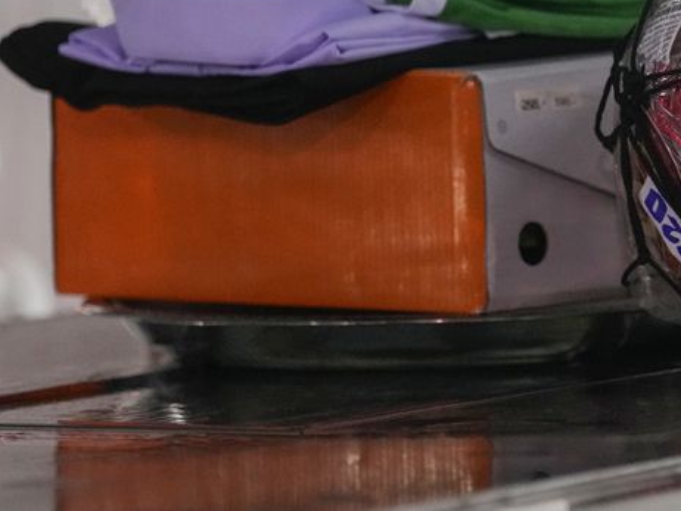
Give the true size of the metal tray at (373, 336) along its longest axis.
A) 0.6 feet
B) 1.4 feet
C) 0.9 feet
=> C
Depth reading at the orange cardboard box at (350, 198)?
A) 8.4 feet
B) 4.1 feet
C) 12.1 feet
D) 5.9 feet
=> B
